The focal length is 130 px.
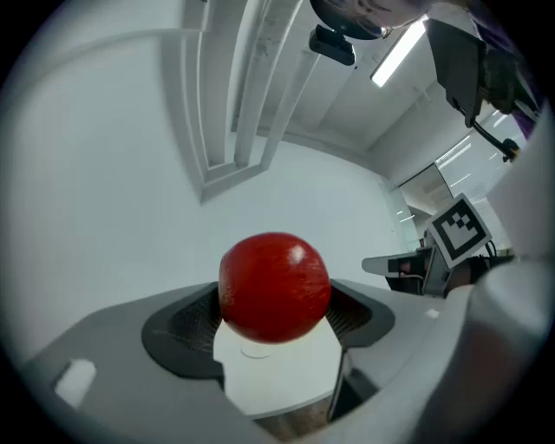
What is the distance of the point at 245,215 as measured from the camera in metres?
0.944

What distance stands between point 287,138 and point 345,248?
1661 mm

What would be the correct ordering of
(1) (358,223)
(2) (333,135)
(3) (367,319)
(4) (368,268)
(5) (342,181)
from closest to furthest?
(3) (367,319), (4) (368,268), (1) (358,223), (5) (342,181), (2) (333,135)

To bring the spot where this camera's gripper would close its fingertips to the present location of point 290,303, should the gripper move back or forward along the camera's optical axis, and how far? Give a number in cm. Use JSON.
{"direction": "back", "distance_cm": 5.4}

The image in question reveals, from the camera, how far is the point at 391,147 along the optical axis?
2.048 m

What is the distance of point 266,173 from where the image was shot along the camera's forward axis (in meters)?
1.165

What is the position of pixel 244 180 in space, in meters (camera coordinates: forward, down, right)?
(1.063, -0.335, -0.278)

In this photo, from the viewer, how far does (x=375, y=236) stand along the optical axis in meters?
1.291

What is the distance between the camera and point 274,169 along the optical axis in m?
1.210

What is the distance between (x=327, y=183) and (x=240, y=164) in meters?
0.922

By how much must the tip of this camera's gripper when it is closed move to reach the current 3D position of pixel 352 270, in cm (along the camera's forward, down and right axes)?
(91.2, 39.5, 65.1)

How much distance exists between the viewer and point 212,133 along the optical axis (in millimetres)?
775

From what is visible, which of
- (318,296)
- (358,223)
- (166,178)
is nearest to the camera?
(318,296)

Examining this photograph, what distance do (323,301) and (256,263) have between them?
0.044 metres

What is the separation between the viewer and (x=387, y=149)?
215.2 centimetres

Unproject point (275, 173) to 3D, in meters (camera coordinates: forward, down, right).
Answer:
(1.196, -0.449, -0.024)

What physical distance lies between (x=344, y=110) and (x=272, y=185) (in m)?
2.275

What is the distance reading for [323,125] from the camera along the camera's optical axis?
2183 millimetres

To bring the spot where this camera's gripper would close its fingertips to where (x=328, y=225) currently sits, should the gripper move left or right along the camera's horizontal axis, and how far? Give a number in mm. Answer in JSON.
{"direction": "right", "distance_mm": 445}

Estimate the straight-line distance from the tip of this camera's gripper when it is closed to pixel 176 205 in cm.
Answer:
59.3

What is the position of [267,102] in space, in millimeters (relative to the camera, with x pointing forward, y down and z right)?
(1771, -1996, -174)

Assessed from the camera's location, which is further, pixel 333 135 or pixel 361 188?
pixel 333 135

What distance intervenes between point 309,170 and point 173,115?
127.7 centimetres

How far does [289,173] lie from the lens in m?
1.249

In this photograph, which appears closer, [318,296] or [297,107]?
[318,296]

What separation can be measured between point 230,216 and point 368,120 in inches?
123.91

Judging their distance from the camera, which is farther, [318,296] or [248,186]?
[248,186]
